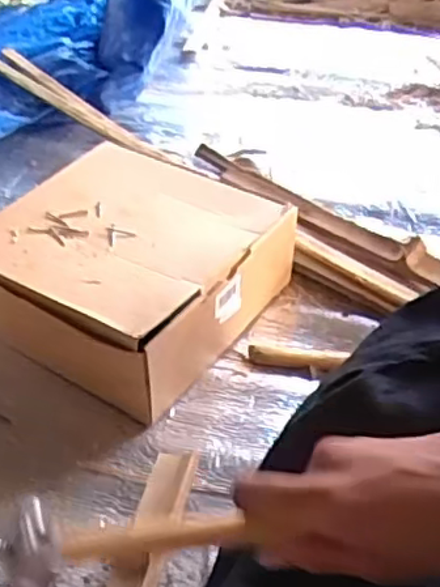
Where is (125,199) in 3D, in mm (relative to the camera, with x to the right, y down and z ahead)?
(-101, -98, 776)

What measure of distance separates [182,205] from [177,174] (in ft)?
0.19

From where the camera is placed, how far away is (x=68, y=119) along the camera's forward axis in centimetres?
103.4

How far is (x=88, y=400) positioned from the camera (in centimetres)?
70.3

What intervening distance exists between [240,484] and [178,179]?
0.49 metres

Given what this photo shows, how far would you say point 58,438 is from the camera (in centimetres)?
67.8

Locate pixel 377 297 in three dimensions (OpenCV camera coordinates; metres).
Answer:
(0.161, 0.006, 0.776)

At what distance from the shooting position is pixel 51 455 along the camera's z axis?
66.3 cm

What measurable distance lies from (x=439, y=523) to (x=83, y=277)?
0.42 meters

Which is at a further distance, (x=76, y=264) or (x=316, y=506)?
(x=76, y=264)

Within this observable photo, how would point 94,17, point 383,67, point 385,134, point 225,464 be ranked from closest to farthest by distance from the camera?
point 225,464 < point 385,134 < point 383,67 < point 94,17

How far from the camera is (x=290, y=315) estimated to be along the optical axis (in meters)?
0.79

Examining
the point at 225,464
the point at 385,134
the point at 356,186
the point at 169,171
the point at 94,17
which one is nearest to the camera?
the point at 225,464

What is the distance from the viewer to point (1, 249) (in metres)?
0.70

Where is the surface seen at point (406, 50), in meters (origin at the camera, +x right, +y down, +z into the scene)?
(0.281, -0.368, 1.190)

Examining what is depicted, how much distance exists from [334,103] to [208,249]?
0.49m

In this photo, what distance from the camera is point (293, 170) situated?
3.140ft

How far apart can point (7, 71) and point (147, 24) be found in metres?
0.21

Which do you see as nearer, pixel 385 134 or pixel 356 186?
pixel 356 186

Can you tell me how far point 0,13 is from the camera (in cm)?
129.4

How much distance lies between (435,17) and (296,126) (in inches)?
16.33

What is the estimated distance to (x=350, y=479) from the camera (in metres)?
0.35
